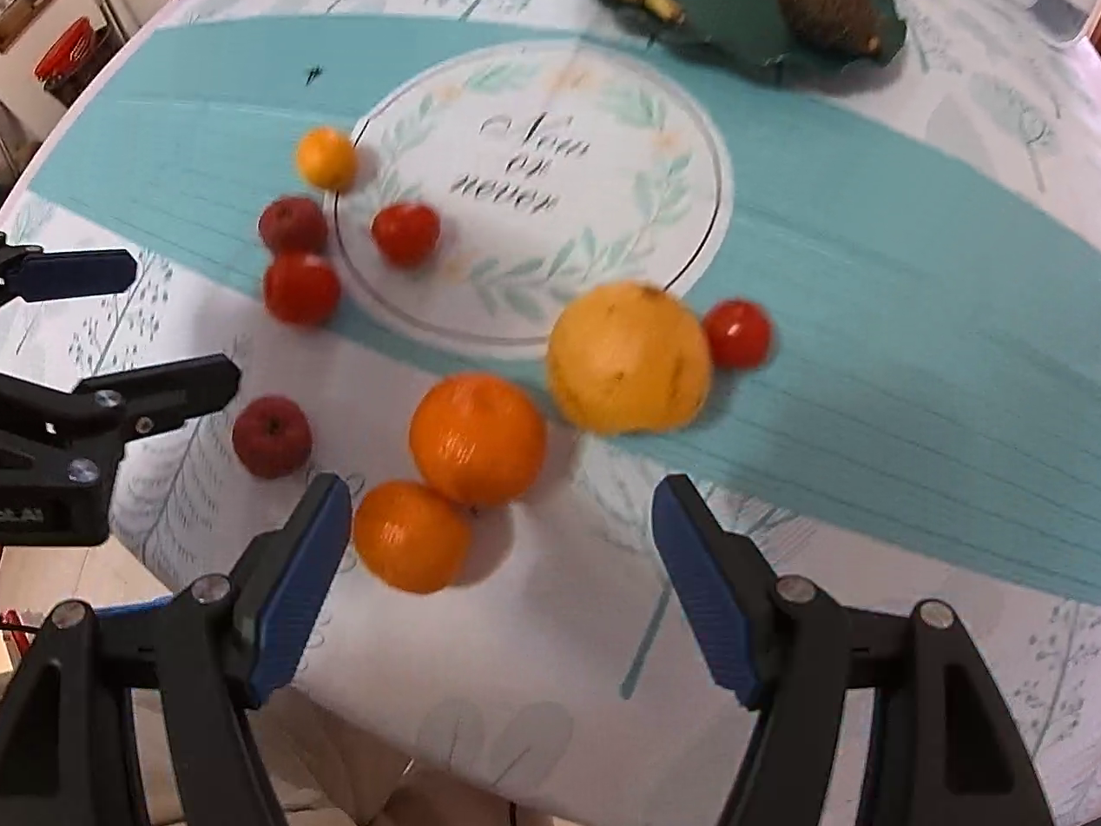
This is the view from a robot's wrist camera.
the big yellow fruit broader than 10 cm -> No
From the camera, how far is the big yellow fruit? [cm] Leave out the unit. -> 15.0
